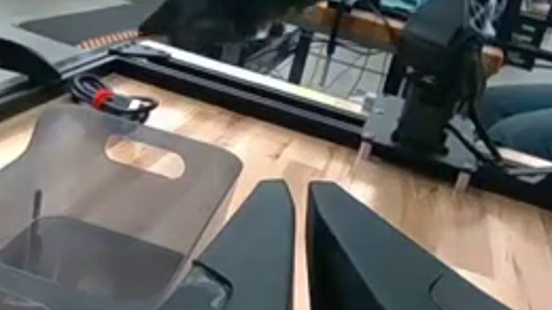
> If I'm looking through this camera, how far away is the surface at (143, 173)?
469 mm
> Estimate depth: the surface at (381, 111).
816 mm
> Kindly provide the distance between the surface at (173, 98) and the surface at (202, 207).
322 mm
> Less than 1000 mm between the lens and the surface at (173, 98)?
yes
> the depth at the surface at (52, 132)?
440 mm
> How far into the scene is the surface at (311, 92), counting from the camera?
879 mm
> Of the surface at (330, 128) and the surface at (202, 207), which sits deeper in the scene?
the surface at (330, 128)
